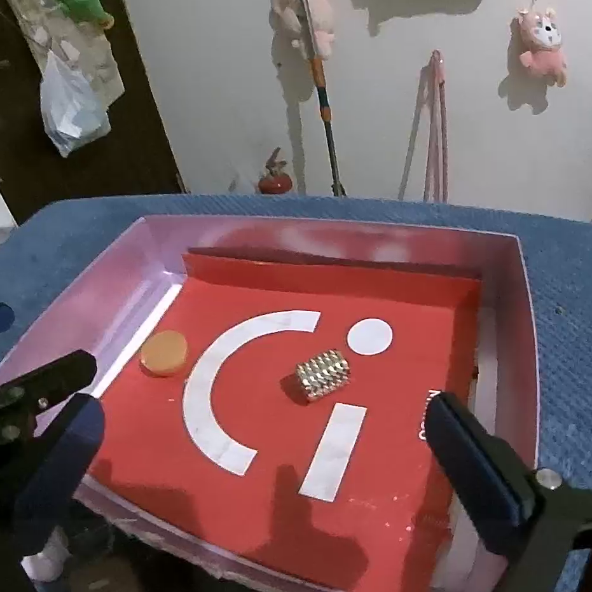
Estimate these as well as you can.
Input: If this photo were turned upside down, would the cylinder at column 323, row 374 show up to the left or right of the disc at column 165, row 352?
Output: left
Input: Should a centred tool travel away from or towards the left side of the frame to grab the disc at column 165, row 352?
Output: towards
